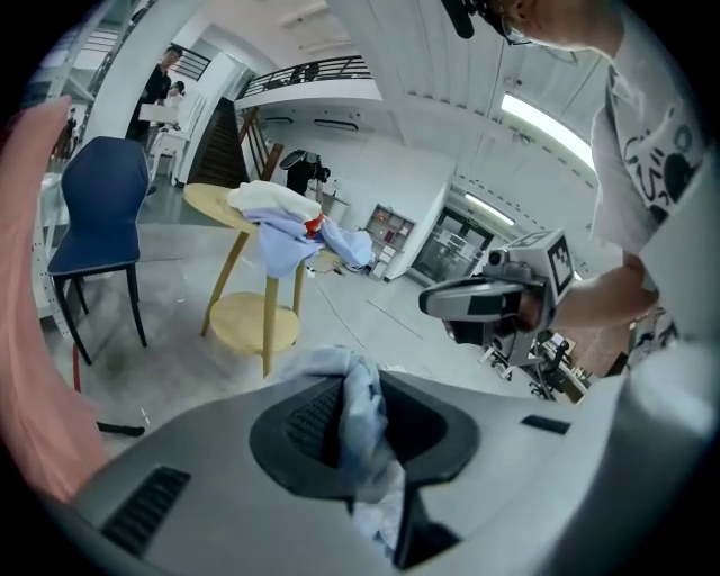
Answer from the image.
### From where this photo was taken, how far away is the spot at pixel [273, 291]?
0.45 m

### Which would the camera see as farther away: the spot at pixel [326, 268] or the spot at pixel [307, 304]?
The spot at pixel [326, 268]

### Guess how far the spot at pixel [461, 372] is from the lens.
1.71 m

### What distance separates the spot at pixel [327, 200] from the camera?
3.42 m

